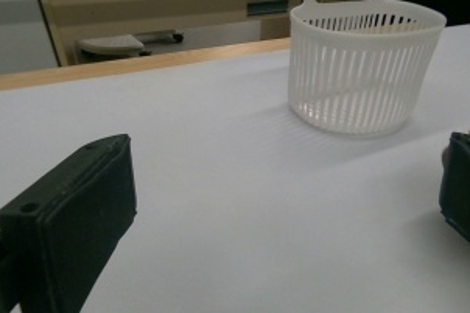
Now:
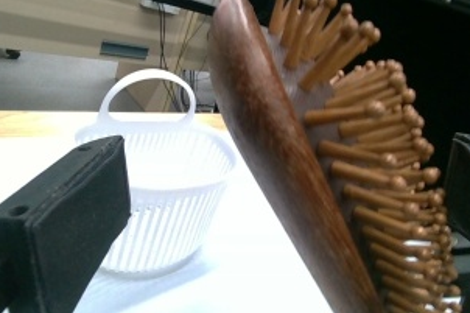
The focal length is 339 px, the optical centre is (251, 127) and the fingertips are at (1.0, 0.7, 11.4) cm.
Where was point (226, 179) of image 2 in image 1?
[441, 28]
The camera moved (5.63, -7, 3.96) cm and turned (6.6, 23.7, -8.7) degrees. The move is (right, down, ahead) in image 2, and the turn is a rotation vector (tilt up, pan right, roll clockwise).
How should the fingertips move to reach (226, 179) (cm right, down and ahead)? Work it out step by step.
In image 1: (441, 28)
Lens distortion: small
Without the rotation = (441, 28) rotated by (-6.6, -23.7, 8.7) degrees = (290, 95)
Parallax in y = 95 - 179 = -84 px
Pixels from centre = 95 - 127 = -32 px
Depth = (focal length * move down - pixels from centre * move ahead) / parallax = (339 * (-7) - (-32) * 3.96) / (-84) = (-2373 - (-126.72)) / (-84) = -2246.28 / (-84) = 26.7 cm
Right of the camera = (x - centre x) * depth / focal length = (226 - 251) * 26.7 / 339 = -2.0 cm
Down from the camera = (y - centre y) * depth / focal length = (179 - 127) * 26.7 / 339 = 4.1 cm
From the fingertips = (right, down, depth) - fingertips = (-2.0, 4.1, 26.7) - (1.0, 0.7, 11.4) = (-3.0, 3.4, 15.3) cm
If I closed now, would that point be between the fingertips? no
